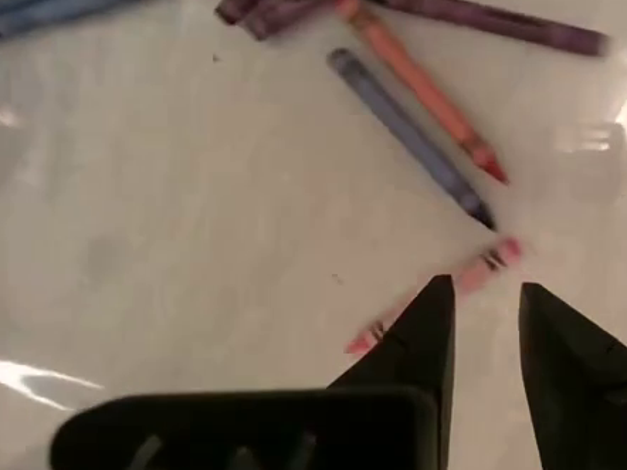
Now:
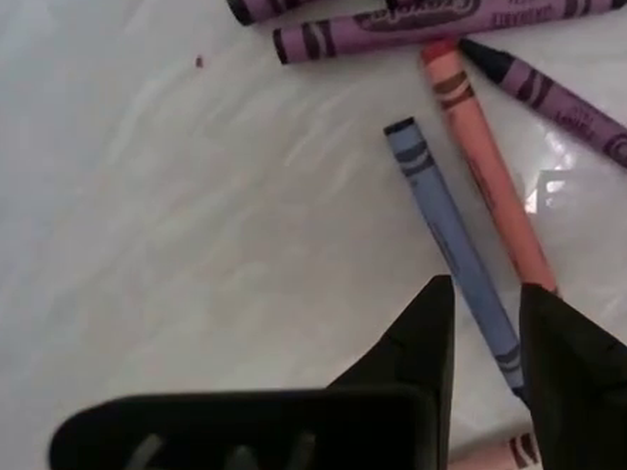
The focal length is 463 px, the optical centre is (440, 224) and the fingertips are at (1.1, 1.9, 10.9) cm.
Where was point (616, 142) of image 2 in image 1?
[476, 17]
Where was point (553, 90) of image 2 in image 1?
out of view
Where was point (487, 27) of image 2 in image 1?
out of view
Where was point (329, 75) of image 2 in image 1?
[290, 39]
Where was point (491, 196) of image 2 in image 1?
[412, 86]
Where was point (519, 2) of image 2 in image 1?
out of view
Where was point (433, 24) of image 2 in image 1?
out of view
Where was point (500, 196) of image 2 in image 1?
[417, 84]
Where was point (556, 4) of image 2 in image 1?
out of view
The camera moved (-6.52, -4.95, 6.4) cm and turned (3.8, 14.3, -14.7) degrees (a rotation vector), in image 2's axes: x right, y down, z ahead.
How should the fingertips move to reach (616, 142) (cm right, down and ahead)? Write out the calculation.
Same point in image 1: (476, 17)
Lens distortion: small
Corrected for the turn = (476, 17) rotated by (-3.8, -14.3, 14.7) degrees = (408, 54)
Shift in x = 408 - 616 = -208 px
Pixels from centre = 408 - 440 = -32 px
Depth = (focal length × move right - pixels from centre × move ahead) / shift = (463 × (-6.52) - (-32) × 6.4) / (-208) = (-3018.76 - (-204.8)) / (-208) = -2813.96 / (-208) = 13.5 cm
Right of the camera = (x - centre x) × depth / focal length = (616 - 440) × 13.5 / 463 = 5.1 cm
Down from the camera = (y - centre y) × depth / focal length = (142 - 224) × 13.5 / 463 = -2.4 cm
Offset = (right, down, depth) - fingertips = (5.1, -2.4, 13.5) - (1.1, 1.9, 10.9) = (4.0, -4.3, 2.6) cm
Between the fingers? no
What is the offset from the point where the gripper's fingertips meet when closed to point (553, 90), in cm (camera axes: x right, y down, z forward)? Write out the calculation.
Same point in image 1: out of view, so can't triangulate
Estimated depth ≈ 13.0 cm
Right of the camera = (x - centre x) × depth / focal length = (553 - 440) × 13.0 / 463 = 3.2 cm
Down from the camera = (y - centre y) × depth / focal length = (90 - 224) × 13.0 / 463 = -3.8 cm
Offset = (right, down, depth) - fingertips = (3.2, -3.8, 13.0) - (1.1, 1.9, 10.9) = (2.1, -5.7, 2.1) cm
Between the fingers? no
